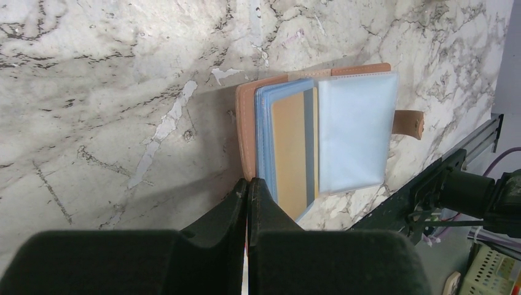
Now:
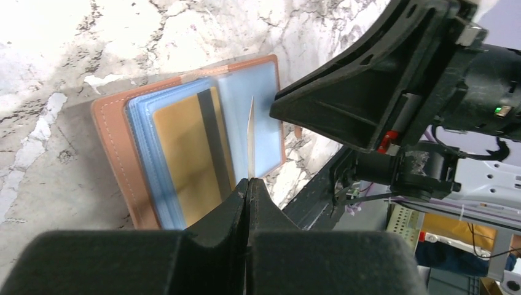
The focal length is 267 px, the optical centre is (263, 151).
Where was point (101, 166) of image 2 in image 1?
[211, 148]
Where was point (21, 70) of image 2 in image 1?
[171, 59]
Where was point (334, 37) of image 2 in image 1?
[433, 49]
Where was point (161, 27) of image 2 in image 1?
[276, 30]
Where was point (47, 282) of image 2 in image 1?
on the gripper
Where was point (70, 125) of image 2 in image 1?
[196, 109]
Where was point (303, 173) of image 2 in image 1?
[382, 188]
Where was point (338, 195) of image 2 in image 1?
[417, 219]
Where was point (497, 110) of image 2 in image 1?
out of view
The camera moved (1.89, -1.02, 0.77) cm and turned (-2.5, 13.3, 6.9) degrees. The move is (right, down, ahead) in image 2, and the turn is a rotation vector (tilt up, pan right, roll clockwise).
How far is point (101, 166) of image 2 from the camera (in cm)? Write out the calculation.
In image 1: (211, 148)
Lens distortion: small
With the camera's turn undone = (211, 148) rotated by (2.5, -13.3, -6.9) degrees = (142, 146)
Parallax in x = 142 − 101 = 41 px
Pixels from centre = 142 − 263 = -121 px
Depth = (focal length × move right − pixels from centre × move ahead) ÷ parallax = (267 × 1.89 − (-121) × 0.77) ÷ 41 = (504.63 − (-93.17)) ÷ 41 = 597.8 ÷ 41 = 14.6 cm
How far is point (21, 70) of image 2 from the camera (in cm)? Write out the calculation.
In image 1: (171, 59)
Lens distortion: small
With the camera's turn undone = (171, 59) rotated by (2.5, -13.3, -6.9) degrees = (79, 51)
Parallax in x = 79 − 21 = 58 px
Pixels from centre = 79 − 263 = -184 px
Depth = (focal length × move right − pixels from centre × move ahead) ÷ parallax = (267 × 1.89 − (-184) × 0.77) ÷ 58 = (504.63 − (-141.68)) ÷ 58 = 646.31 ÷ 58 = 11.1 cm
